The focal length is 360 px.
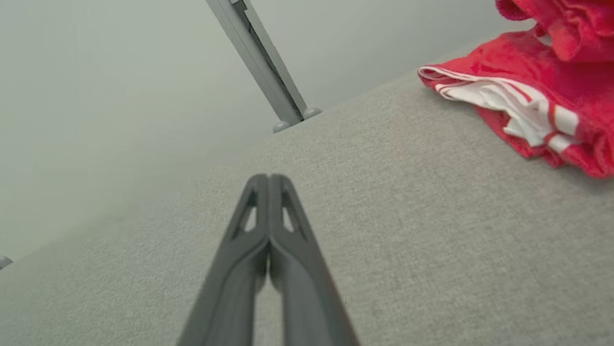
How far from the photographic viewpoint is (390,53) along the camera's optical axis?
0.683 m

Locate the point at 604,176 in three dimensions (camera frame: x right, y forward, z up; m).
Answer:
(0.151, 0.193, -0.002)

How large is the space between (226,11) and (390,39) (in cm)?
30.1

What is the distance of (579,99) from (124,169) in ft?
2.766

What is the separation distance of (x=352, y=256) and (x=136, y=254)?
24.3 cm

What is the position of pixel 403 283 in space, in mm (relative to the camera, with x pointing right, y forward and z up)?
(54, 211, -62)

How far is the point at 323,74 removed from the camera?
70.3 cm

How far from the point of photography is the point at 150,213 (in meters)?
0.432

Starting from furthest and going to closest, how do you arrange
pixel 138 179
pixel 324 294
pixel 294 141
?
1. pixel 138 179
2. pixel 294 141
3. pixel 324 294

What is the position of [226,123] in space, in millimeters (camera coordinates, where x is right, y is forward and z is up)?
(-174, 756, 107)

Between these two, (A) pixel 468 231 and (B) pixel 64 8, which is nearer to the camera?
(A) pixel 468 231

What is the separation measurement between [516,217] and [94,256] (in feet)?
1.411

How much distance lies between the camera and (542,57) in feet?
0.888

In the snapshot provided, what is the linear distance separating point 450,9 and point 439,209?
53.2cm

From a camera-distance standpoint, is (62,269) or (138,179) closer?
(62,269)

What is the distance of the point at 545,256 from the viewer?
0.190m

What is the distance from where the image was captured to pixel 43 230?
93.9cm

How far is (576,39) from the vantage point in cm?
21.5

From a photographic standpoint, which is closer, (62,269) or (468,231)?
(468,231)

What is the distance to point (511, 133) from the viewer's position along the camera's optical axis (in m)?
0.247

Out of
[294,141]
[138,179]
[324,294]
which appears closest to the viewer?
[324,294]

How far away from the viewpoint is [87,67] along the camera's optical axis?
67.5 cm

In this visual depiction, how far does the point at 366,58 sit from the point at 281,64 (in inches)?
6.34
